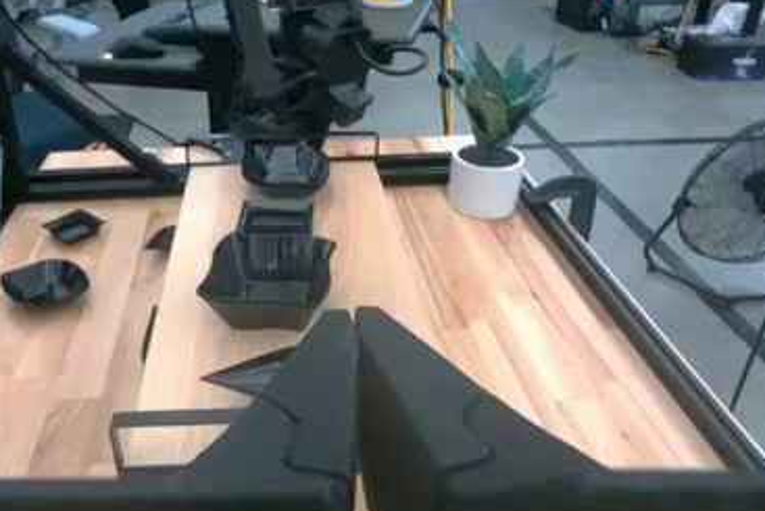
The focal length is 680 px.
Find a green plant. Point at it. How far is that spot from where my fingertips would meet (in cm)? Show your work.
Where the fingertips would meet: at (356, 337), depth ≈ 10.9 cm
Green plant: at (507, 92), depth ≈ 82.9 cm
Forward = object depth - fingertip depth = 82.9 - 10.9 = 72.0 cm
Right of the fingertips ≈ 25.5 cm
Down from the fingertips ≈ -17.8 cm
Total distance = √(forward² + right² + down²) = √(72.0² + 25.5² + (-17.8)²) = 78.4 cm
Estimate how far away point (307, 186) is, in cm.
63.4
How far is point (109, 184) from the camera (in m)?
0.983
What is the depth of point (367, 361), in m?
0.086
